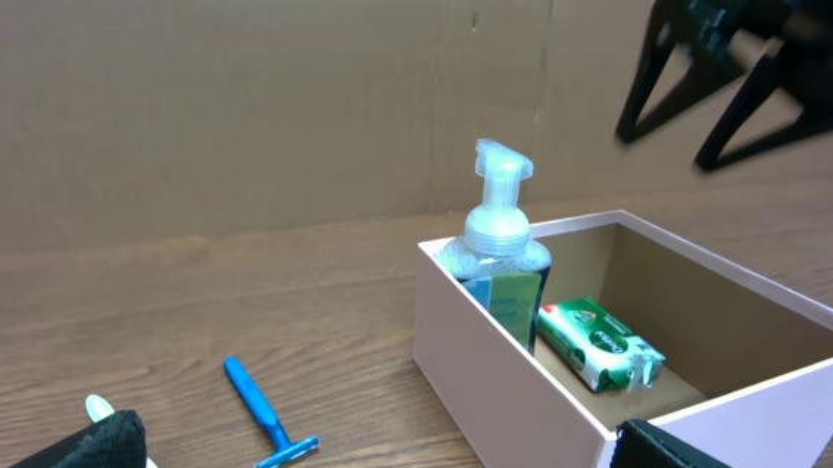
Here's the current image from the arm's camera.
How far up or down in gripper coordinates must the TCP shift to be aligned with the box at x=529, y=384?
Down 7.9 centimeters.
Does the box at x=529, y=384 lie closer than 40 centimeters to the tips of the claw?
Yes.
